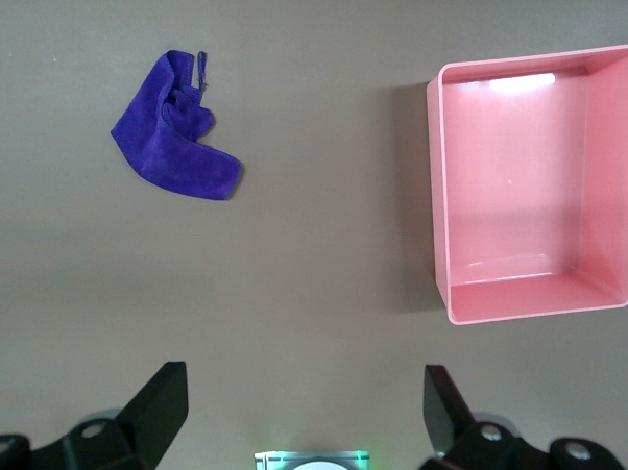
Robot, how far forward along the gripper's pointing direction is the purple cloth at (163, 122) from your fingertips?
0.368 m
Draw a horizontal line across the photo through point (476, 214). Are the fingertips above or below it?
Below
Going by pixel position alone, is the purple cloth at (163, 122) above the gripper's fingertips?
Yes
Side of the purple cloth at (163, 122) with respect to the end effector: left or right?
Left
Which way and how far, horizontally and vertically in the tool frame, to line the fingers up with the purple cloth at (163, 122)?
Left 0.206 m / up 0.150 m
